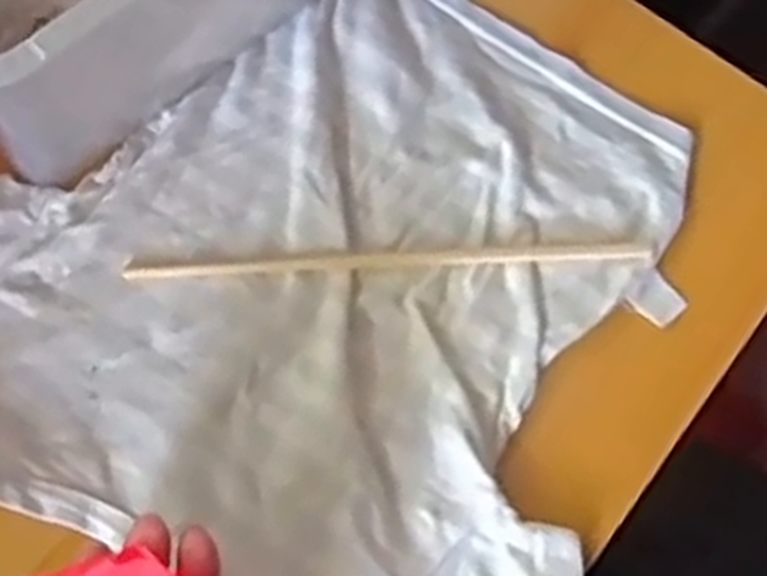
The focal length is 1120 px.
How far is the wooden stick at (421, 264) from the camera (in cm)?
48.1
